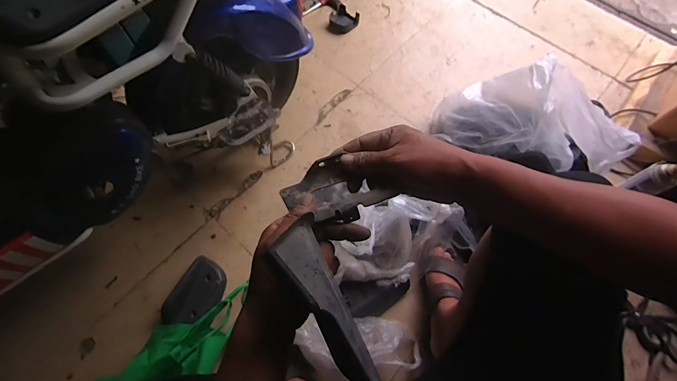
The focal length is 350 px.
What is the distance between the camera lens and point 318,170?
0.41m

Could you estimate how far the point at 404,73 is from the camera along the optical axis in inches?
44.98

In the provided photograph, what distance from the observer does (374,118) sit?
3.477 ft

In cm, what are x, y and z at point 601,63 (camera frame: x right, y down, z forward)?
(85.9, -41.5, 114.3)

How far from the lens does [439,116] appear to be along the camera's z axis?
1009mm

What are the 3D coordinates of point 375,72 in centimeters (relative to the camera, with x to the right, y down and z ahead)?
(11.9, -38.0, 113.1)

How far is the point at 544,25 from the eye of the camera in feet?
4.03

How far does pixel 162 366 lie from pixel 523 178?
0.69 metres

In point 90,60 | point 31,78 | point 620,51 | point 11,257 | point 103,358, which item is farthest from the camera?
point 620,51

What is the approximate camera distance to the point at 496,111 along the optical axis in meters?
0.87

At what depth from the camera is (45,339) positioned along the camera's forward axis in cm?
78.0

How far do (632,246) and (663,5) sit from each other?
1.61m

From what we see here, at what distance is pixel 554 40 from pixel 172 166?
1308 millimetres

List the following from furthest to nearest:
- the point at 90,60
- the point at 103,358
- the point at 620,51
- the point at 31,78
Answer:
the point at 620,51 > the point at 90,60 > the point at 103,358 > the point at 31,78

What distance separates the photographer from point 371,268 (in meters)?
0.82

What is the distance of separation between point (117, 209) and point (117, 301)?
0.938ft

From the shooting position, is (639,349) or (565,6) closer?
(639,349)

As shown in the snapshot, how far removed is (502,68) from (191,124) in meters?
0.98

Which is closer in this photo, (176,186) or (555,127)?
(555,127)

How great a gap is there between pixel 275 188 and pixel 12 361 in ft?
2.25

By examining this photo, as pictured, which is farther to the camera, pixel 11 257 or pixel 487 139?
pixel 487 139

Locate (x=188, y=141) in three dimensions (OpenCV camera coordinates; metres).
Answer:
(-0.318, -0.104, 0.740)

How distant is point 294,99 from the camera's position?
3.546 ft
